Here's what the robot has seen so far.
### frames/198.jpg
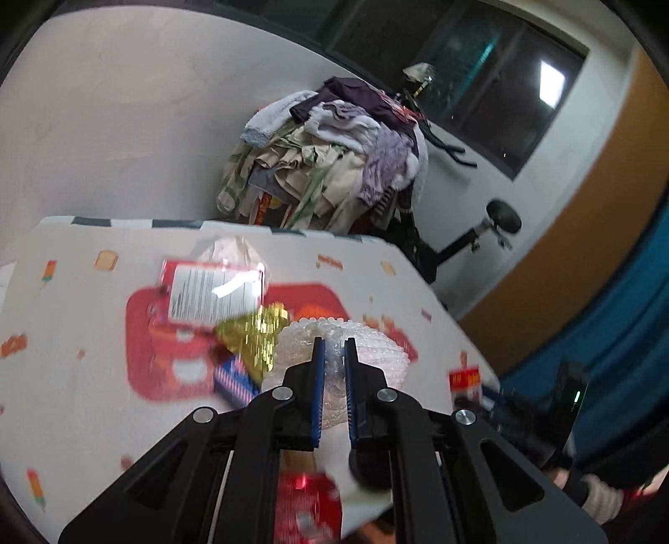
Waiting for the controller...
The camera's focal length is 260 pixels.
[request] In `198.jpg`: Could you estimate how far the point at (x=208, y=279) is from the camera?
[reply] 34.4 centimeters.
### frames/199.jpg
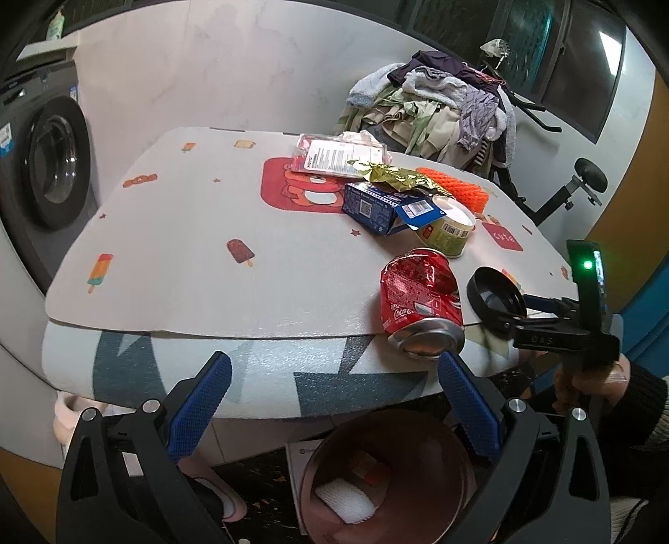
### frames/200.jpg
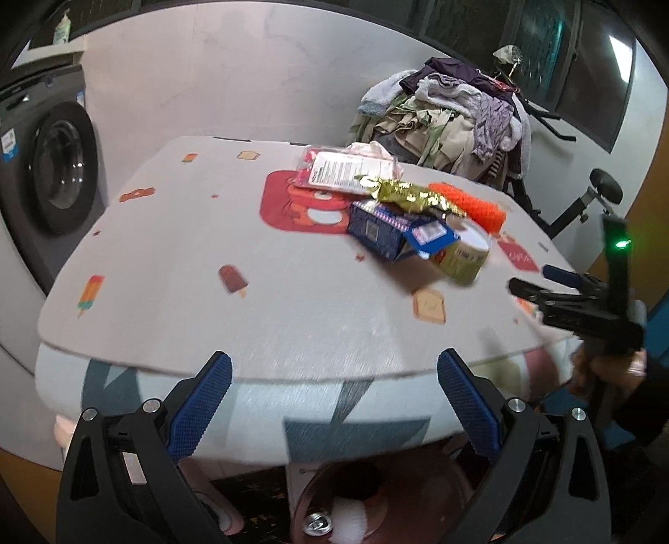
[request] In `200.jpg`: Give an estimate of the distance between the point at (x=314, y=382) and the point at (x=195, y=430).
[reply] Around 12.4 centimeters, point to point.
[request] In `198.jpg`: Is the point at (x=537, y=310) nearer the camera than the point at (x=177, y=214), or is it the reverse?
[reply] The point at (x=537, y=310), by the look of it.
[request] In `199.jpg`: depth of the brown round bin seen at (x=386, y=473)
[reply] Roughly 42.9 centimeters.
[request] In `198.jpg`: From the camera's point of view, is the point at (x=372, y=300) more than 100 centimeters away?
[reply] no
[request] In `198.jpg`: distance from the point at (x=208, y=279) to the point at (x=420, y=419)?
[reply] About 34.9 centimeters, straight-line.
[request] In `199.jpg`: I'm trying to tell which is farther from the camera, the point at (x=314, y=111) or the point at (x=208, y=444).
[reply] The farther one is the point at (x=314, y=111).
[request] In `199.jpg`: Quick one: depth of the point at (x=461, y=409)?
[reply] It's 8.5 centimeters away.
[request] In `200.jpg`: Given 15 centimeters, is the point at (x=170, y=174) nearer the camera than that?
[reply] no
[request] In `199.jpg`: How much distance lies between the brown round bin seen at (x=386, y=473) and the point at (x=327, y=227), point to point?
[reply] My estimate is 51.3 centimeters.
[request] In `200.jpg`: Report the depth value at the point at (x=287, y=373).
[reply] Around 18.5 centimeters.
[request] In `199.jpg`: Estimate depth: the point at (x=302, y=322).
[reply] I'd estimate 21.7 centimeters.
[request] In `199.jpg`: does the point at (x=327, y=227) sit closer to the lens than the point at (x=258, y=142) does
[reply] yes
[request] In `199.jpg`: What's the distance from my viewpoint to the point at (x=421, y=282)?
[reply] Roughly 23.5 centimeters from the viewpoint.
